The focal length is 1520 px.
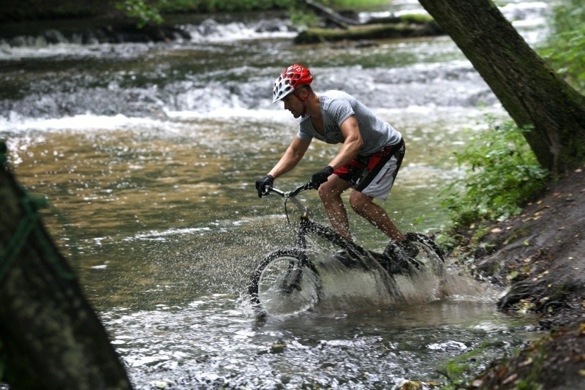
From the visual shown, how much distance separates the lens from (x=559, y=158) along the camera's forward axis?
55.3 ft

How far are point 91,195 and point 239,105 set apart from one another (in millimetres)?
19389

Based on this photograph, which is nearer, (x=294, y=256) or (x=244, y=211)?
(x=294, y=256)

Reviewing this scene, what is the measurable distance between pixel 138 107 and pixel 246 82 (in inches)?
210

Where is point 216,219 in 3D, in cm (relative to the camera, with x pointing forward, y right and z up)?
(2142, -107, -35)

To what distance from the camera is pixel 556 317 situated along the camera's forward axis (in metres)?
12.5

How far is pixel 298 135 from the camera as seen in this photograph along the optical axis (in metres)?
14.1

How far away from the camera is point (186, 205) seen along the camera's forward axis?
2297 centimetres

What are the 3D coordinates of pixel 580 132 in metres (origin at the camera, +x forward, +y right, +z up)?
(16.73, 3.17, 0.69)

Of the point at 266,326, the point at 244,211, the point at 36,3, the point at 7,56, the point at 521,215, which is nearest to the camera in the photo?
the point at 266,326

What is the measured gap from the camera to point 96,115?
4012 centimetres

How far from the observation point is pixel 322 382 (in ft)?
35.3

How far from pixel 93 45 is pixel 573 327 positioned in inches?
2163

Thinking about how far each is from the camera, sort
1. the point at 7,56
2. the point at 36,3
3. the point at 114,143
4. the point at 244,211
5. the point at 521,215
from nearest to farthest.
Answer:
1. the point at 521,215
2. the point at 244,211
3. the point at 114,143
4. the point at 7,56
5. the point at 36,3

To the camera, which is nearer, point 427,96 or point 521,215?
point 521,215

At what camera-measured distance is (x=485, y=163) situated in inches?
739

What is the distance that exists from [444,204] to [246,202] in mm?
5089

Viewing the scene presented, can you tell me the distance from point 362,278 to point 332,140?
1.39m

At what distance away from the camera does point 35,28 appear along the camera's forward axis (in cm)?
6569

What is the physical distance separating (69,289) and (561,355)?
3.20 m

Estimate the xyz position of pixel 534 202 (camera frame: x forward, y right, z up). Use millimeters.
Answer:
(17047, 2712, -82)

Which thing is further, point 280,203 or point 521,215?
point 280,203

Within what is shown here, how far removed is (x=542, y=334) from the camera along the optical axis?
11.8m
